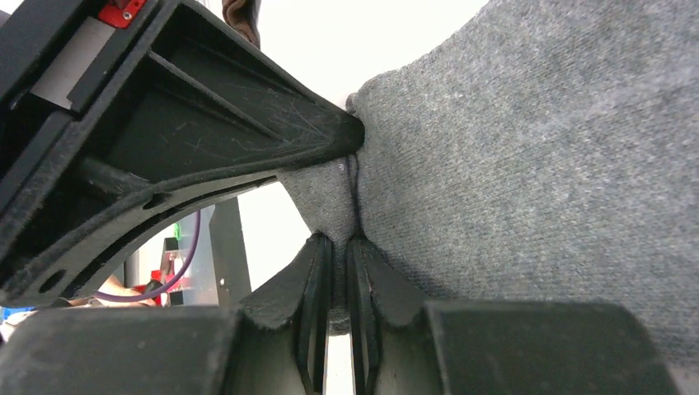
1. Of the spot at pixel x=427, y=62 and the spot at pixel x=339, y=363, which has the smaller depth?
spot at pixel x=427, y=62
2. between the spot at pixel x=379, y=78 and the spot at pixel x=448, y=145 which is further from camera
spot at pixel x=379, y=78
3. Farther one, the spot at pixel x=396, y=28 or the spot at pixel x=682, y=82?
spot at pixel x=396, y=28
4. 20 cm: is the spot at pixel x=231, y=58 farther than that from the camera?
no
